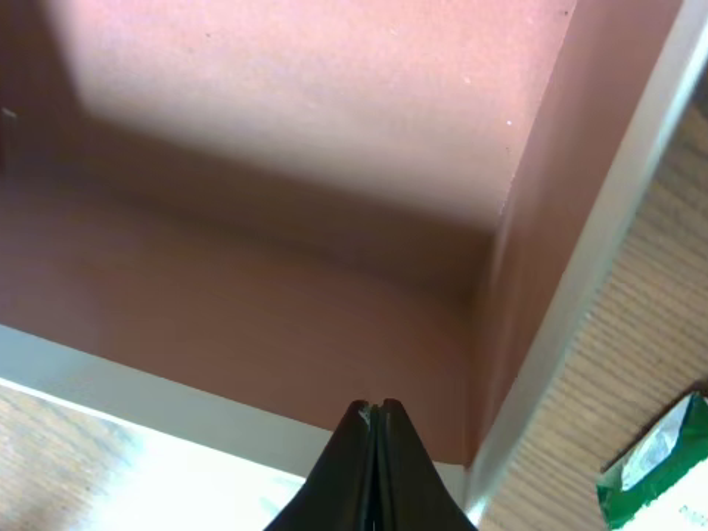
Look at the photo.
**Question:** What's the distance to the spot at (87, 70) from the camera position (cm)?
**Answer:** 17.1

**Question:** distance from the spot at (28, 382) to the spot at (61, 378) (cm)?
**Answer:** 0.7

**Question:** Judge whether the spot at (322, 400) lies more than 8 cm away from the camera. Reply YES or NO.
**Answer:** YES

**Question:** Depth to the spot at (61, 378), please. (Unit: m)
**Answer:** 0.118

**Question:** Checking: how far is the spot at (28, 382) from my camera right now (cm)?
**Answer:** 11.6

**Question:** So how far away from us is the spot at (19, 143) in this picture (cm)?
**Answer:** 18.8

